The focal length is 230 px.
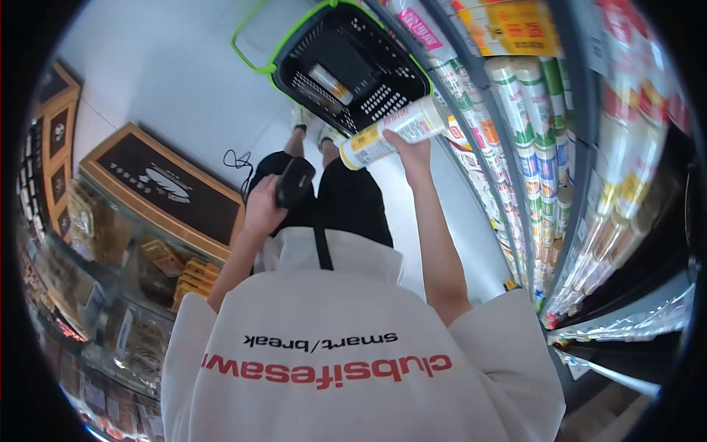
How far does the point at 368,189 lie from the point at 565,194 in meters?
0.702

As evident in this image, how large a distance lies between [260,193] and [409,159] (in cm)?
29.0

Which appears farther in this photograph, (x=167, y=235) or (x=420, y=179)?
(x=167, y=235)

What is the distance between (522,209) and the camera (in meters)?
0.815

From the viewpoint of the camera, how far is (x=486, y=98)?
0.459 meters

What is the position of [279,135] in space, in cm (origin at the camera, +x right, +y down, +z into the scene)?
(-39.9, -39.6, 102.1)

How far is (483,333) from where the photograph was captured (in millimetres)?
239

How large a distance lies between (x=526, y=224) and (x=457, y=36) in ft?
3.018

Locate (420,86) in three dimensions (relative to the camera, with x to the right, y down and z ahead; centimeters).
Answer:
(22.7, -48.7, 73.0)

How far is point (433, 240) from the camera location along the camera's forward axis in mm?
403

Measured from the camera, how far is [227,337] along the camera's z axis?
0.181 meters

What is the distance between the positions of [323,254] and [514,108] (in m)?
0.556

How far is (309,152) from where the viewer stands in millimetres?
1048

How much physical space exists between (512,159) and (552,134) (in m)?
0.204

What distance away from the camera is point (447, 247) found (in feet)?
1.296

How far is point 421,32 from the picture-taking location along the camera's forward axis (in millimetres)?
442

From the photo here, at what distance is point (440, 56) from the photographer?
49.4cm

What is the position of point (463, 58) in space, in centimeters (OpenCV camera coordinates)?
(23.4, -35.6, 37.7)

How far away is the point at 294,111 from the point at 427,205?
87.9cm
